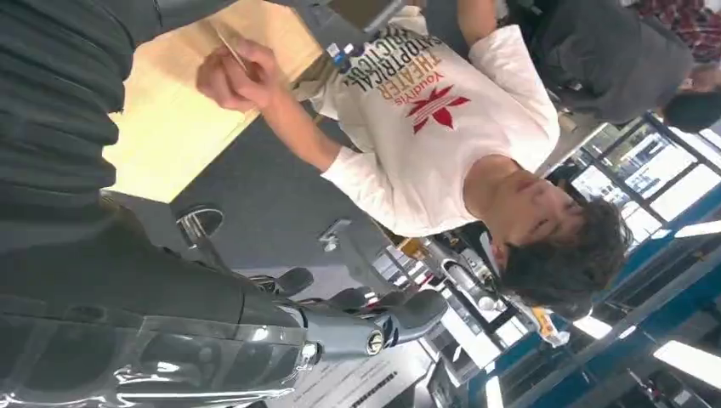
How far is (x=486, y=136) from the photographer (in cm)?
76.1

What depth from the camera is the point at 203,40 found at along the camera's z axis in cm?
42.3

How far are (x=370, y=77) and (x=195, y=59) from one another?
509mm

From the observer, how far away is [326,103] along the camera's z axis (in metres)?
0.912

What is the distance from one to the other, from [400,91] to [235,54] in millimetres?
510

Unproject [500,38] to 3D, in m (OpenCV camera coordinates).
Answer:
(0.303, -0.366, 0.795)

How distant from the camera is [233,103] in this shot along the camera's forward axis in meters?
0.434

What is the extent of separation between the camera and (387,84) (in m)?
0.868

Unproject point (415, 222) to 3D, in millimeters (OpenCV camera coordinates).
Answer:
(115, 33, 783)

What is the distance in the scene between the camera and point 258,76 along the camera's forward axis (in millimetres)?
436

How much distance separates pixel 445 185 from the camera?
758 mm

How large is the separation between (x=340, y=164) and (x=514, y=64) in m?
0.450

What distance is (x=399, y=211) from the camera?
0.780 meters

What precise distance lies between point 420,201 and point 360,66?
369 mm

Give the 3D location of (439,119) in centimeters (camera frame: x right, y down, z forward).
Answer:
(17.2, -19.1, 80.3)

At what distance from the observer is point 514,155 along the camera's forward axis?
0.765 metres
